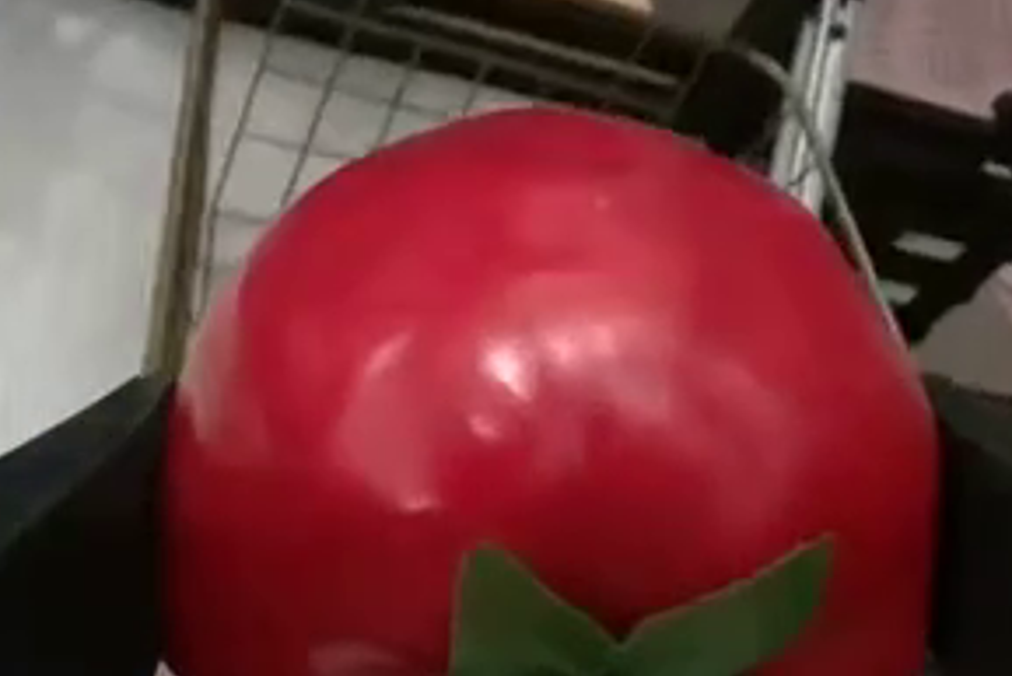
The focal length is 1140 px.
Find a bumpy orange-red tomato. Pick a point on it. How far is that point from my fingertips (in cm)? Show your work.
Where the fingertips would meet: pixel (536, 439), depth ≈ 11.0 cm
Bumpy orange-red tomato: pixel (548, 355), depth ≈ 8.2 cm
Ahead = object depth - fingertip depth = 8.2 - 11.0 = -2.8 cm
Right of the fingertips ≈ -0.2 cm
Down from the fingertips ≈ -1.1 cm
Distance = √(ahead² + right² + down²) = √((-2.8)² + (-0.2)² + (-1.1)²) = 3.0 cm
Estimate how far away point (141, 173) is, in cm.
42.6
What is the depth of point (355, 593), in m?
0.083
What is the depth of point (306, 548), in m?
0.084
